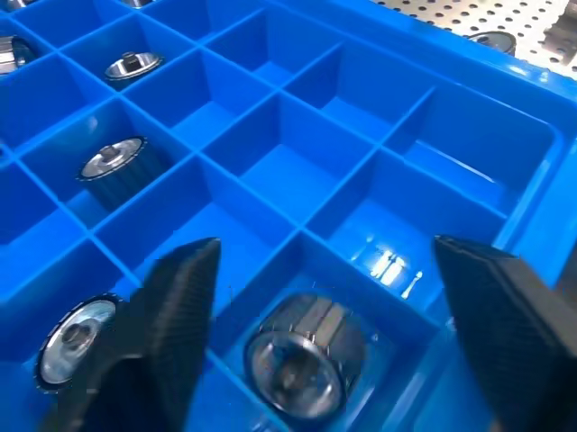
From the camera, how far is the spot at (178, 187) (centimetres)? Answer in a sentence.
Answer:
It's roughly 15.1 cm from the lens.
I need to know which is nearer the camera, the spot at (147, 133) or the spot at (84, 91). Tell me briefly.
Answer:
Going with the spot at (147, 133).
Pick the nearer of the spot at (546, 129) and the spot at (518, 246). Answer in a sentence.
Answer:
The spot at (518, 246) is closer.
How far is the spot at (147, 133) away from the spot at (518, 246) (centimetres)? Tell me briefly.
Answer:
Straight line: 16.0 cm.
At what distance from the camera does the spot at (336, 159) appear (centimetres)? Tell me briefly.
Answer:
Roughly 17.0 cm from the viewpoint.
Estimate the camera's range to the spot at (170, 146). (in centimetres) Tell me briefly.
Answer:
Close to 16.1 cm.
